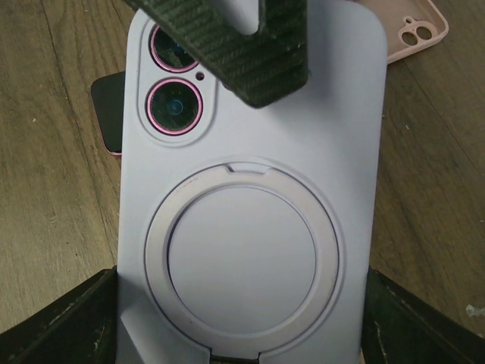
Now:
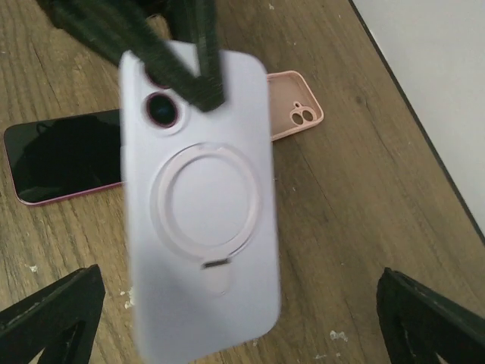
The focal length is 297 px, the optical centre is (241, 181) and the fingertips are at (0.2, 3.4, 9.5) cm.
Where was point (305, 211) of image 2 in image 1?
[424, 154]
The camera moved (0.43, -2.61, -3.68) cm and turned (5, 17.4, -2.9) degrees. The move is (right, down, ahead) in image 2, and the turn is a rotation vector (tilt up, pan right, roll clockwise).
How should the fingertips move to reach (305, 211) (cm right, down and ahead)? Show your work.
Match in image 1: (424, 154)
Lens distortion: small
Without the rotation = (424, 154) rotated by (-5, -17.4, 2.9) degrees = (316, 188)
Parallax in y = 188 - 211 = -23 px
Pixels from centre = 188 - 181 = 7 px
Depth = (focal length * move down - pixels from centre * move ahead) / parallax = (297 * (-2.61) - 7 * (-3.68)) / (-23) = (-775.17 - (-25.76)) / (-23) = -749.41 / (-23) = 32.6 cm
Right of the camera = (x - centre x) * depth / focal length = (305 - 241) * 32.6 / 297 = 7.0 cm
Down from the camera = (y - centre y) * depth / focal length = (211 - 181) * 32.6 / 297 = 3.3 cm
From the fingertips = (right, down, depth) - fingertips = (7.0, 3.3, 32.6) - (0.2, 3.4, 9.5) = (6.8, -0.1, 23.1) cm
Would closing now pinch that exact spot? no
